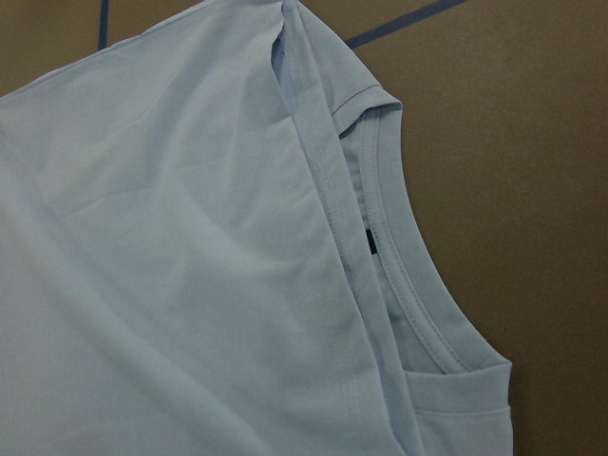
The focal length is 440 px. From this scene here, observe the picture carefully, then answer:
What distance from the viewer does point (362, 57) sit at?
298mm

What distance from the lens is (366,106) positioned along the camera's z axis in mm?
277

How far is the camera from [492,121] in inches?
9.73

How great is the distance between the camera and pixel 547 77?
0.801ft

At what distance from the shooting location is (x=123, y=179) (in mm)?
341

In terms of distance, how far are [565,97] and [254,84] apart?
0.199 meters

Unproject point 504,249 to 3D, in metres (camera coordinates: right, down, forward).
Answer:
(0.100, 0.011, 0.220)

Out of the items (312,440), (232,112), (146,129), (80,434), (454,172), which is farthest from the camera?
(146,129)

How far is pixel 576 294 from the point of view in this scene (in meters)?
0.202

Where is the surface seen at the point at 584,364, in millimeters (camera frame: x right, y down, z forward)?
(122, 60, 191)

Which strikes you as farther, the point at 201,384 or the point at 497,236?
the point at 201,384

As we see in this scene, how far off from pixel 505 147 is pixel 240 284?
17.0cm

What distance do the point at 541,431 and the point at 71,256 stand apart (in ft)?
1.047

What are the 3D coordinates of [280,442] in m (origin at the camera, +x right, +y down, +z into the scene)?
(-0.013, 0.111, 0.226)

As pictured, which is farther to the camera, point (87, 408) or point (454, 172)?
point (87, 408)

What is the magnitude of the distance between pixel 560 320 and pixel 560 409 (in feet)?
0.126

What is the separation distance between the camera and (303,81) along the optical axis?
0.303 m

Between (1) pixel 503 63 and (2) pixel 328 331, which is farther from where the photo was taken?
(1) pixel 503 63

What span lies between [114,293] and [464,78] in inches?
10.50

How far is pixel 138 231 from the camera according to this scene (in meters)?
0.315

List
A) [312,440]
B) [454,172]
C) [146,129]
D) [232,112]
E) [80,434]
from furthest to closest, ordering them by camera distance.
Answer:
[146,129] > [232,112] > [80,434] > [454,172] > [312,440]

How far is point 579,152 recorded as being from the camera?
8.80 inches

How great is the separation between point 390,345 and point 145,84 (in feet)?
0.973
